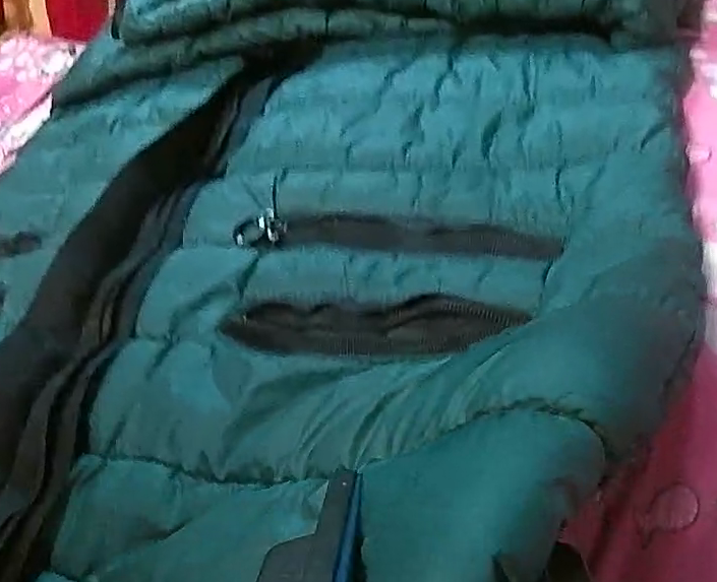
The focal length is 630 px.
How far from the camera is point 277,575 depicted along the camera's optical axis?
87mm

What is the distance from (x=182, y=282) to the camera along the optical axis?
0.235 meters

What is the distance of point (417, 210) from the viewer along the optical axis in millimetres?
220

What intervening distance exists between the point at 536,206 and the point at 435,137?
0.198 feet

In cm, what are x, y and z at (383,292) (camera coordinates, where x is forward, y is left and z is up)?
(20.0, -0.8, 0.0)

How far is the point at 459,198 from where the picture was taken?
8.60 inches

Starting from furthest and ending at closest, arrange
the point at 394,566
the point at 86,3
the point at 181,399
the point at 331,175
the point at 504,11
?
the point at 86,3 > the point at 504,11 > the point at 331,175 > the point at 181,399 > the point at 394,566

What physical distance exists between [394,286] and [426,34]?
0.615ft

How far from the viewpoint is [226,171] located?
0.282 meters

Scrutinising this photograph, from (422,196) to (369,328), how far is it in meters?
0.060

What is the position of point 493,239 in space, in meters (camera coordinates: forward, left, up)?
(0.200, -0.044, 0.017)

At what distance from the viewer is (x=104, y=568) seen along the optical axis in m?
0.183

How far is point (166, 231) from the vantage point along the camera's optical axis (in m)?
0.264

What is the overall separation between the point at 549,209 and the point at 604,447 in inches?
4.27

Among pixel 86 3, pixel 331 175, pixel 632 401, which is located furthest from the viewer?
pixel 86 3

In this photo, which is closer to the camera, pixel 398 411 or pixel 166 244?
pixel 398 411

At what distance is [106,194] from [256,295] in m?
0.114

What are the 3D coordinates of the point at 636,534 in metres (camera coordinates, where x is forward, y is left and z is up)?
(0.153, -0.077, -0.068)

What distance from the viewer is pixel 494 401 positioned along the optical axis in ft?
0.414

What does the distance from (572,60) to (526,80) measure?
2.5 cm

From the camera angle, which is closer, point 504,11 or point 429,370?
point 429,370

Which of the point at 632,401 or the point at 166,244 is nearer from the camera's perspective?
the point at 632,401

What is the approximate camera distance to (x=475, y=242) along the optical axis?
0.202 meters
